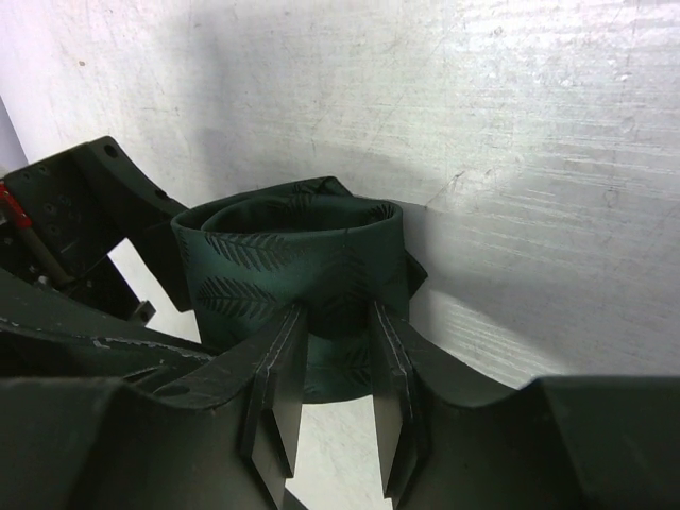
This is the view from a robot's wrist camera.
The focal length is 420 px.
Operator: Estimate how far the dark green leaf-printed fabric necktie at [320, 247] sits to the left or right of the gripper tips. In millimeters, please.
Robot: 3 millimetres to the left
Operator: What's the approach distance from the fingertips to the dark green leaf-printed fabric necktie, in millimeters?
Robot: 6 millimetres
